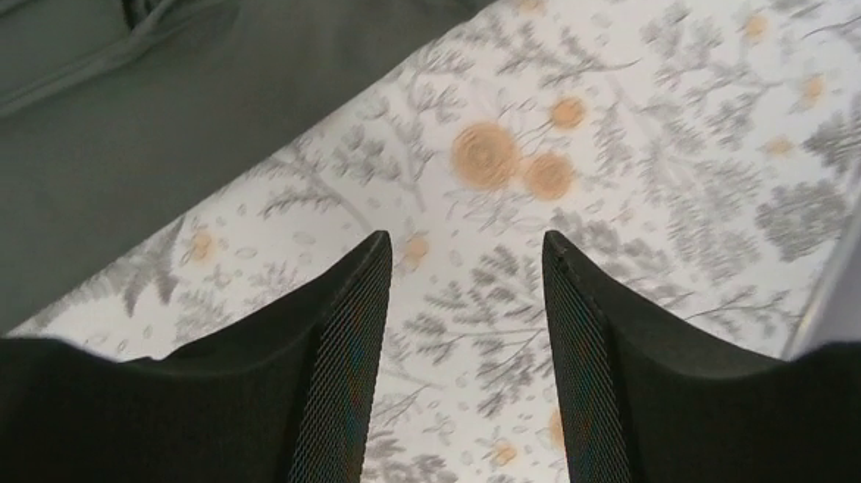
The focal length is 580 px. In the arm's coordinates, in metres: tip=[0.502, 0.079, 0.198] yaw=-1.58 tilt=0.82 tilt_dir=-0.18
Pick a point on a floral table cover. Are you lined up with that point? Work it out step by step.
Floral table cover: pixel (683, 100)
Going straight down, the gripper lands at: (412, 182)
Gap right in the picture ≈ 0.167 m
Gap up in the picture ≈ 0.049 m
Picture right, in the arm's axes = (cos(yaw), sin(yaw)) = (cos(-1.58), sin(-1.58)) = (-0.009, -1.000)
Picture up, in the arm's axes = (-sin(yaw), cos(yaw)) = (1.000, -0.009)
Move = gap right * picture right + gap up * picture up = 0.167 * (-0.009, -1.000) + 0.049 * (1.000, -0.009) = (0.047, -0.167) m
New position = tip + move = (0.502, 0.079) + (0.047, -0.167) = (0.549, -0.088) m
Length of the move = sqrt(0.047^2 + (-0.167)^2) = 0.173 m
Lined up (within 0.02 m)? 0.173 >= 0.02, so no
